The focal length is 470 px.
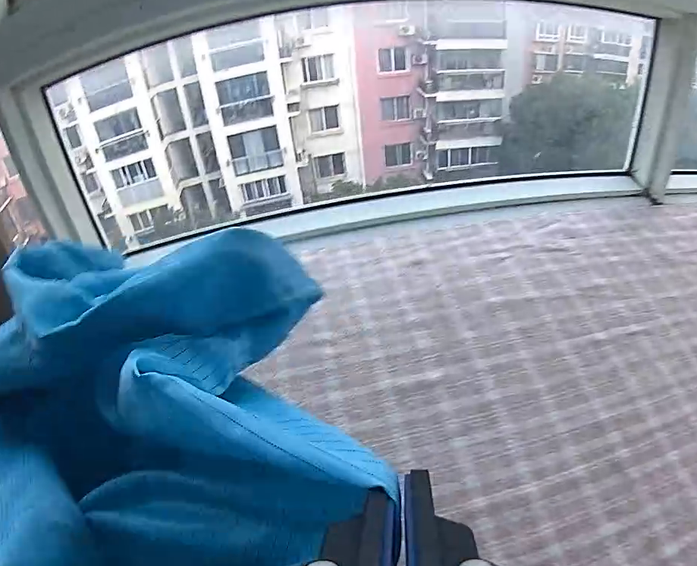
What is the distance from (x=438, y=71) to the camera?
24.45 inches

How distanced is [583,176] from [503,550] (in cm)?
66.4

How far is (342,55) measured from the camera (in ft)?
1.939

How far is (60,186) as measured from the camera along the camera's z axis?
572 mm

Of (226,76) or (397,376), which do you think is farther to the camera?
(226,76)

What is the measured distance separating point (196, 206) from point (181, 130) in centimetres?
12.7

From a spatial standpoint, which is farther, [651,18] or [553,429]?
[651,18]

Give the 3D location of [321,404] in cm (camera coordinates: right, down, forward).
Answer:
(-2.5, 10.6, 40.2)

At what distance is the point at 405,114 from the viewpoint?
658mm

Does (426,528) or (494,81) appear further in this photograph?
(494,81)

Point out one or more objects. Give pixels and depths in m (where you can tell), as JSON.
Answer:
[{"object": "pink checked cloth", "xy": [626, 384], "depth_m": 0.386}, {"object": "curved window", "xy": [361, 104]}]

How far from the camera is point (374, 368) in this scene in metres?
0.432

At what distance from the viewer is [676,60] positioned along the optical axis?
1.791 feet

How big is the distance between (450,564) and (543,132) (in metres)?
0.758

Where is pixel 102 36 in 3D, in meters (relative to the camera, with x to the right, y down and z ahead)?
(-0.297, -0.305, 0.446)

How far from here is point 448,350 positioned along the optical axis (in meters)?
0.444

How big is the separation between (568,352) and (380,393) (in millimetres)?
195

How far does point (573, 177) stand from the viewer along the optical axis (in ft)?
2.335
